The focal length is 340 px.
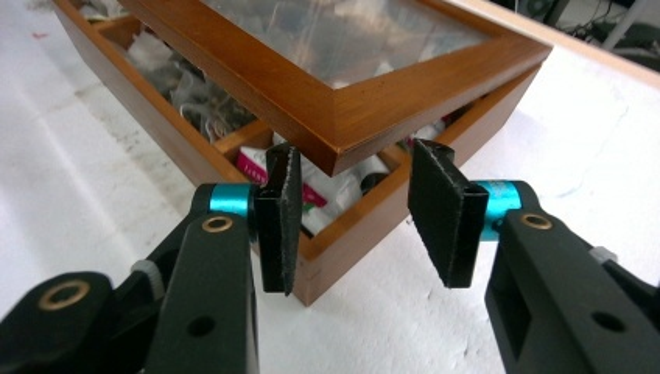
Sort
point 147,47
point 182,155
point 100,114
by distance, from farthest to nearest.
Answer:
point 100,114, point 147,47, point 182,155

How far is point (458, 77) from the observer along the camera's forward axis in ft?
0.503

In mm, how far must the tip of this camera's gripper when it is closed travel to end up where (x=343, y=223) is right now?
15

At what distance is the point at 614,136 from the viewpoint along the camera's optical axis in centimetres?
24.9

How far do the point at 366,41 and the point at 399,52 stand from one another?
0.071 ft

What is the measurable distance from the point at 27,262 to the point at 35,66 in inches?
6.79

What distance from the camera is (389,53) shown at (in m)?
0.196

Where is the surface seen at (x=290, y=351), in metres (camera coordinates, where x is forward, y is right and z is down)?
(0.145, -0.017, 0.071)

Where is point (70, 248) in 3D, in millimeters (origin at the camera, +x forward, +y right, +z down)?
(166, -128, 31)

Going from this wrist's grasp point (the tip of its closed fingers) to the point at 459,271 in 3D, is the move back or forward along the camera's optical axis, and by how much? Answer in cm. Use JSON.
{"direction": "back", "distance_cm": 2.7}

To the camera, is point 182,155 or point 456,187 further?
point 182,155

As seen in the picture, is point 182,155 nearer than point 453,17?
Yes

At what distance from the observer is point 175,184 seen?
0.634 ft

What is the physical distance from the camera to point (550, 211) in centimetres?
20.1

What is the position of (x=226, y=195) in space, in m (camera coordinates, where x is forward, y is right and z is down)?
(0.084, -0.026, 0.002)

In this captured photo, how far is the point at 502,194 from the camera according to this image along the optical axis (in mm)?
82

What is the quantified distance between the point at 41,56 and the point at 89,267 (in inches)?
7.86

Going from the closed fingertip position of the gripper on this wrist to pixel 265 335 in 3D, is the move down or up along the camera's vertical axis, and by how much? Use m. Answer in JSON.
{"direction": "down", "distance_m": 0.059}

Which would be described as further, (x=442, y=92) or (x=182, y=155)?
(x=182, y=155)

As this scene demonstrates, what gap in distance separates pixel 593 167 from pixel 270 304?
0.750ft

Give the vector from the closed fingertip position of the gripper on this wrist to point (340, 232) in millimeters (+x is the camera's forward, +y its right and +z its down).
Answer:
(10, -5, 10)

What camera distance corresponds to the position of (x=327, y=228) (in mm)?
123

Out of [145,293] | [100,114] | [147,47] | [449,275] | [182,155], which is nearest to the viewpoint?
[145,293]

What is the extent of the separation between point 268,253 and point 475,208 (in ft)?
0.166

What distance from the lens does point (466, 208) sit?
7.8cm

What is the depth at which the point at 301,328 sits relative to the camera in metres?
0.151

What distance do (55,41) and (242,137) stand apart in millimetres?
241
